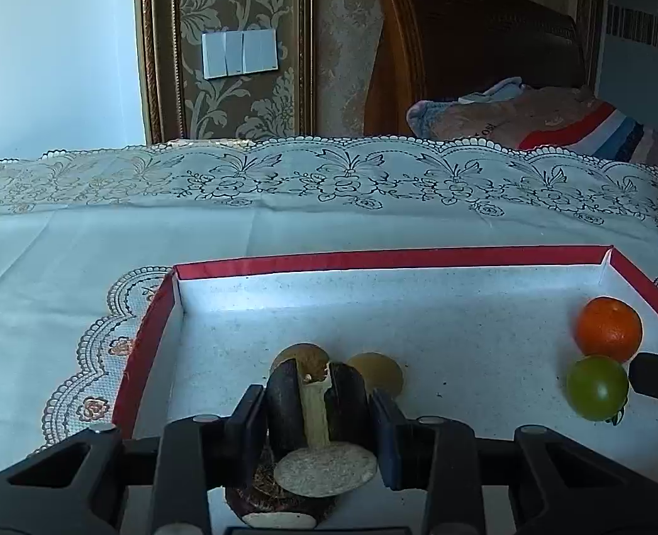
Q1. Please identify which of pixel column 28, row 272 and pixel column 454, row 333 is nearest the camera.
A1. Pixel column 454, row 333.

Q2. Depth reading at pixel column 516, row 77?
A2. 150.9 cm.

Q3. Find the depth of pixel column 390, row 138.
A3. 58.9 cm.

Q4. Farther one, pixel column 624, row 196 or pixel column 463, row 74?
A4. Pixel column 463, row 74.

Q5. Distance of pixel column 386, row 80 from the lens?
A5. 114.3 cm.

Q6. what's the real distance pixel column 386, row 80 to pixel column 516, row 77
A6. 67.2 cm.

